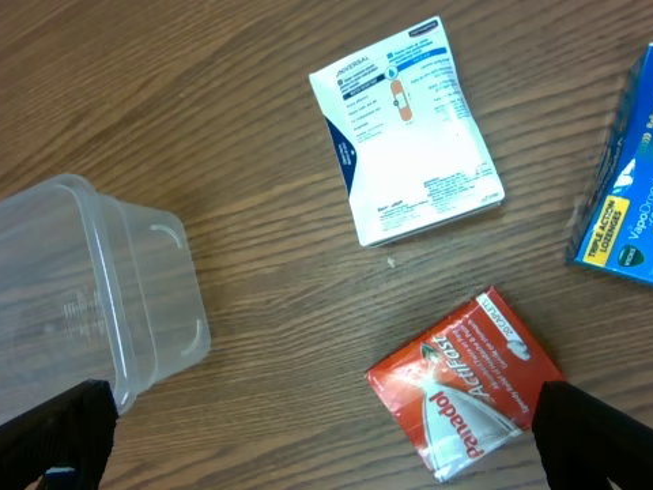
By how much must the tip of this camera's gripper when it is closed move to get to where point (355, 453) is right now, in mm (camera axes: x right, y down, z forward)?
(21, 100, 188)

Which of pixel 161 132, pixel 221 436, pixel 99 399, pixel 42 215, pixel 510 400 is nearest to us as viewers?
pixel 99 399

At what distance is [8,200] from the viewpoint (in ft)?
0.807

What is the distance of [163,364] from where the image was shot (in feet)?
0.827

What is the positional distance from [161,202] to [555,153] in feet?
0.887

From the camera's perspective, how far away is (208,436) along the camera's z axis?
0.315 metres

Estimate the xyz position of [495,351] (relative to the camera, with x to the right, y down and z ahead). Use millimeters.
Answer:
(88, 56, 232)

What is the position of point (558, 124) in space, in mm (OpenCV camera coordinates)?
(133, -69, 255)

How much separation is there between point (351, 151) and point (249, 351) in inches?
6.10

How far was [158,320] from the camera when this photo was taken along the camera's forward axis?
256mm

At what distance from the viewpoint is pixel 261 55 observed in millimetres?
313

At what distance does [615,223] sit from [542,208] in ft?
0.144

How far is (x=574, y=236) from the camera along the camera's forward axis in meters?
0.246

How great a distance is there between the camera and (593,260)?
221mm

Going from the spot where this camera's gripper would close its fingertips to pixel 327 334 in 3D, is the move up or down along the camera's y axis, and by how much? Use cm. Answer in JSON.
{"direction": "down", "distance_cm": 2.4}

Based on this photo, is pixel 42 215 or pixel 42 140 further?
pixel 42 140

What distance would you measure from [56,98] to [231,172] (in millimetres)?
186

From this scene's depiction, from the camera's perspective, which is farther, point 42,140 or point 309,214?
point 42,140

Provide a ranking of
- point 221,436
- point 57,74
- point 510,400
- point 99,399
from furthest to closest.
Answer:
1. point 57,74
2. point 221,436
3. point 510,400
4. point 99,399

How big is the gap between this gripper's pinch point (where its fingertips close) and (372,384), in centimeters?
16.2

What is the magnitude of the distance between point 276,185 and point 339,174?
4.5 cm

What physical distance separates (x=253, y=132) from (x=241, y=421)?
0.203m

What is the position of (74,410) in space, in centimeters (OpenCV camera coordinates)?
(-4.7, 3.0, 8.0)

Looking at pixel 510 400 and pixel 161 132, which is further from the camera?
pixel 161 132

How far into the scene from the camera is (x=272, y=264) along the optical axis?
30.5 centimetres

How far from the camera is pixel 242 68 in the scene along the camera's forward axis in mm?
317

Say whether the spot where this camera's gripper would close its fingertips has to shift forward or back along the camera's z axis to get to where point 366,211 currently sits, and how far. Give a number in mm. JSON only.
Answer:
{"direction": "forward", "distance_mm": 153}
